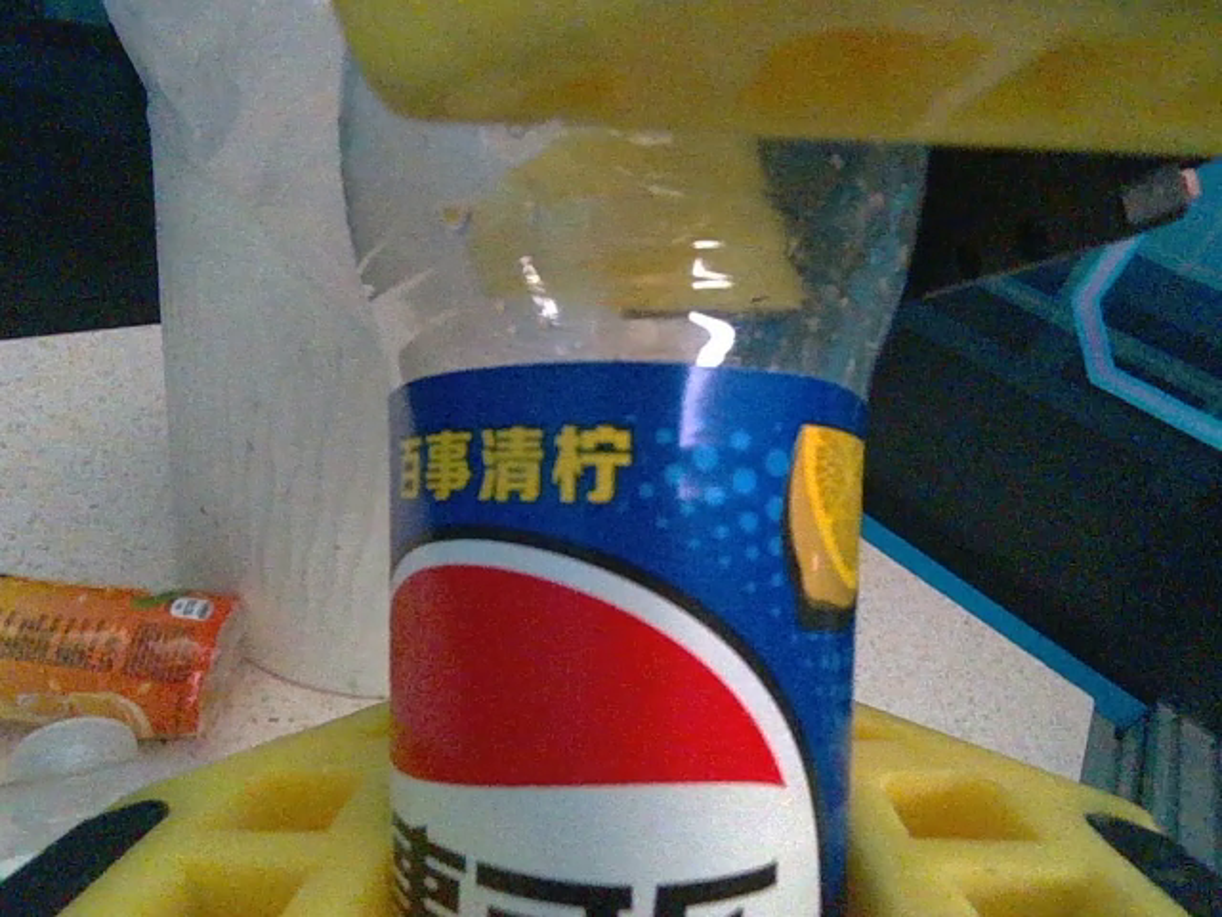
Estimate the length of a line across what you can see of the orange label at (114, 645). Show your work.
True span ≈ 5.2 cm
Edge pixels: (109, 716), (119, 587)
Span in pixels = sqrt((119 - 109)^2 + (716 - 587)^2) = 129 px
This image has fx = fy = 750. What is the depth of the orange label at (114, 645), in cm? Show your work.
Distance = focal length * true span / span in pixels = 750 * 5.2 / 129 = 30.2 cm
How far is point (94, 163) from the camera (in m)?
0.485
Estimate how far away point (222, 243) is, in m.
0.248
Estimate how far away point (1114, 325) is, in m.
0.571
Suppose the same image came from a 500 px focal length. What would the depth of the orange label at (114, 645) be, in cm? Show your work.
Distance = focal length * true span / span in pixels = 500 * 5.2 / 129 = 20.2 cm
